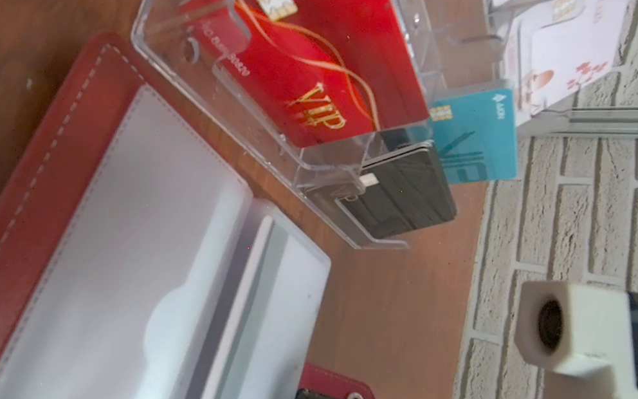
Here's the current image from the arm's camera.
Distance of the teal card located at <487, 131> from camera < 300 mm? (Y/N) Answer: Y
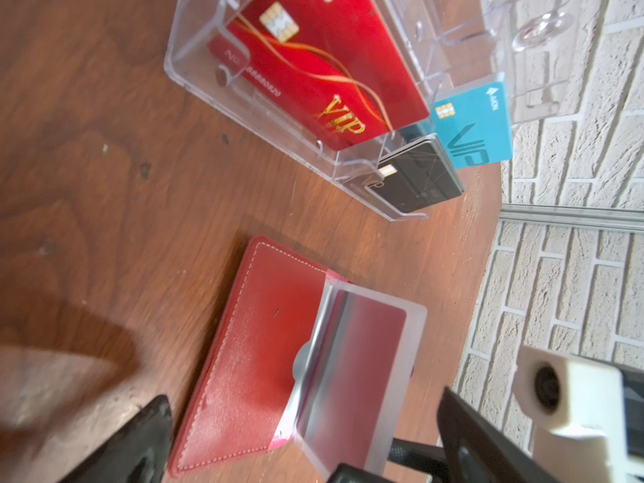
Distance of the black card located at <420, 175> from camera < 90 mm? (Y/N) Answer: N
